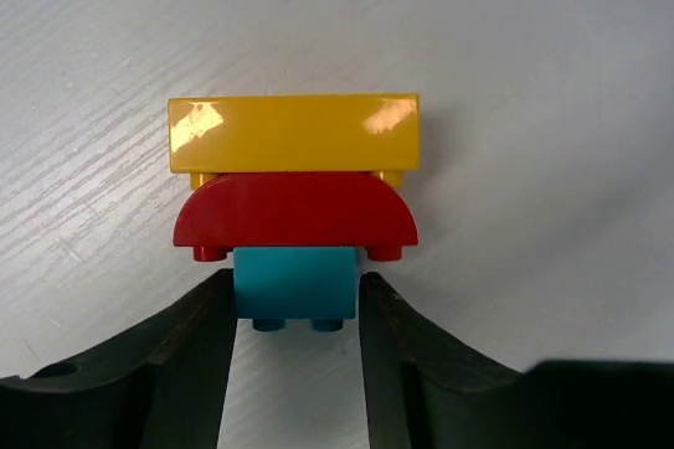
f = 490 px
The teal-blue lego sits 124 millimeters from the camera.
Edge to edge, the teal-blue lego spans 19 millimeters.
The actual length of the teal-blue lego is close to 31 millimeters.
